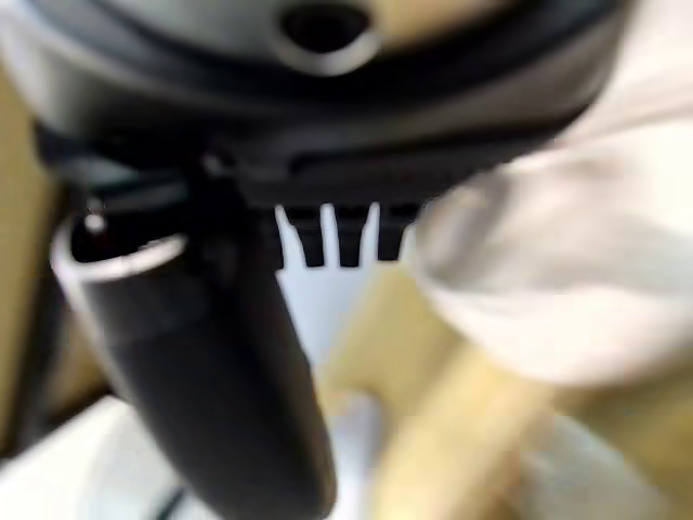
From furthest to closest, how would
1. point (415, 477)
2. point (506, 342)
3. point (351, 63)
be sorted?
1. point (415, 477)
2. point (506, 342)
3. point (351, 63)

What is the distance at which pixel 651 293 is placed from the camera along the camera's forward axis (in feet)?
0.287

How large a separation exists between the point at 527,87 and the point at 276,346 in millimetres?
59

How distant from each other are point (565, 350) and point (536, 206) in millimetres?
52

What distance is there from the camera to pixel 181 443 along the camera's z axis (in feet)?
0.201

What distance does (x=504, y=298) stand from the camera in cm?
12.1

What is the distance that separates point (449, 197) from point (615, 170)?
3.01 inches

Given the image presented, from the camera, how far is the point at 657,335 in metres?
0.091

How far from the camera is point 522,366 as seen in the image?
0.122 meters

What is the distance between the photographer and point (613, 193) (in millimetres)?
99

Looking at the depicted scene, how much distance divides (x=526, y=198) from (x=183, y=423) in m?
0.133

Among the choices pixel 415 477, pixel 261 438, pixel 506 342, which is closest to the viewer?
pixel 261 438

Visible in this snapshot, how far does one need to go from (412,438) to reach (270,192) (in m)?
0.165

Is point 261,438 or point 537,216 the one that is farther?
point 537,216

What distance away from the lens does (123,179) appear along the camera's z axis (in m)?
0.050

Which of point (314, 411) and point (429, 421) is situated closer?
point (314, 411)

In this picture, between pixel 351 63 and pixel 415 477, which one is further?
pixel 415 477

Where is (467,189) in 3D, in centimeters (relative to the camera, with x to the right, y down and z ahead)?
(6.0, -4.0, 16.1)

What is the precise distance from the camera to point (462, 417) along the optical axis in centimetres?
15.0

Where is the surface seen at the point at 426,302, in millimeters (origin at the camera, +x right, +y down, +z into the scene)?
(80, 32, 326)

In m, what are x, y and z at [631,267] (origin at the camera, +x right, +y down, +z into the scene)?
(0.079, -0.001, 0.090)

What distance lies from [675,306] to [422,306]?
24.5 cm

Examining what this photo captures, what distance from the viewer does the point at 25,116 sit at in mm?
200
